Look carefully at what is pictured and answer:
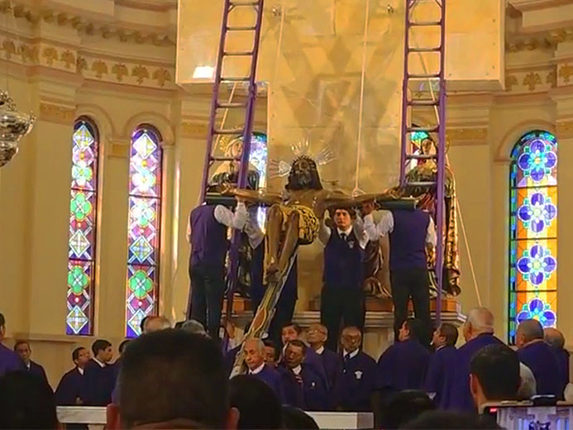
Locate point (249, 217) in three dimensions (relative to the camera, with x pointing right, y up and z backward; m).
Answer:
(-0.37, -0.03, -14.29)

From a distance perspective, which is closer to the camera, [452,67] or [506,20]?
[452,67]

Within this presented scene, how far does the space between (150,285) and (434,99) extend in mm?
5878

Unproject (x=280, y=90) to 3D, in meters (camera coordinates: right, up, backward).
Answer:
(-0.07, 1.43, -16.67)

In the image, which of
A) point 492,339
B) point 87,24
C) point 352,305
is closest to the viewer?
point 492,339

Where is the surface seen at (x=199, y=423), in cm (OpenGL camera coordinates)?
(-19, -45, -315)

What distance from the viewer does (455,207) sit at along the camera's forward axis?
680 inches

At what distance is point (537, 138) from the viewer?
21.0 m

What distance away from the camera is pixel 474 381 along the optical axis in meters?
6.00

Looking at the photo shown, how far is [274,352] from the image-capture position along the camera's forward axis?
11.4 meters

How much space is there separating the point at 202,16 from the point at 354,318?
5393mm

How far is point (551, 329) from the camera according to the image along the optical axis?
1183 centimetres

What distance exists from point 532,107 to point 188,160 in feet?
16.3

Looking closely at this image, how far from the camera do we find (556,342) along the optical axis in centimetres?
1082

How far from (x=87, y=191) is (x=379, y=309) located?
703 cm

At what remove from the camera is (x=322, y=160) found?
16.2 m

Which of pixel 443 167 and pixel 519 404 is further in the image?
pixel 443 167

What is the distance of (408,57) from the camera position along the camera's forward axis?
634 inches

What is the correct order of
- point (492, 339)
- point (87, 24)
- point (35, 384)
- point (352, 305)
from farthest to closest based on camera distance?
point (87, 24) → point (352, 305) → point (492, 339) → point (35, 384)

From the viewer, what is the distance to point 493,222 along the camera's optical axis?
21.0 meters

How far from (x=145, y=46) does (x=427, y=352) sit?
10282mm

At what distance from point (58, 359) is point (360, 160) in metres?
5.61

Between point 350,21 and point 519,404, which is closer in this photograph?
point 519,404
